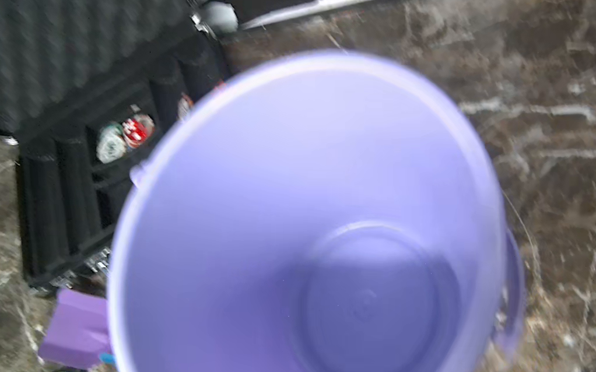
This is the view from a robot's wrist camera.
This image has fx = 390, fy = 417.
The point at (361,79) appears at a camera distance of 23.5 cm.
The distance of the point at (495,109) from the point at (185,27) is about 37.5 cm.
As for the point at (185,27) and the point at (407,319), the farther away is the point at (185,27).
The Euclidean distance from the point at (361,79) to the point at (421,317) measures 19.3 cm.
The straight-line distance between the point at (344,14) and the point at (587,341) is 41.7 cm.
